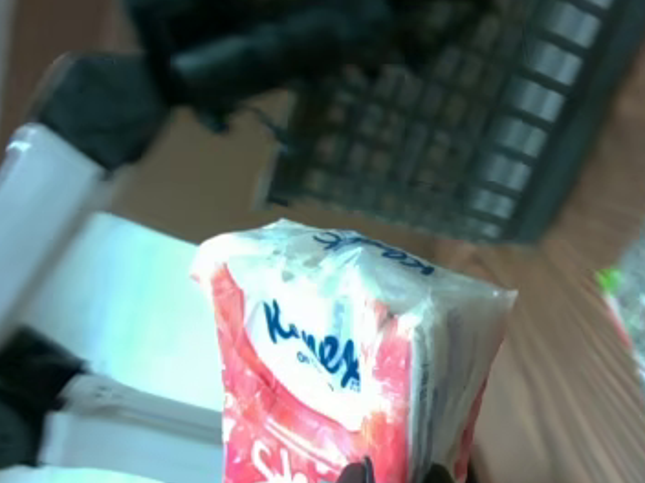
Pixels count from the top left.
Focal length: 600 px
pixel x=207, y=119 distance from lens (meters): 0.396
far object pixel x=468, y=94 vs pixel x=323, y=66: pixel x=468, y=94
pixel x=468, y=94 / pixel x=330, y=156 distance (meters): 0.139
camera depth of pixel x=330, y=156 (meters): 0.553
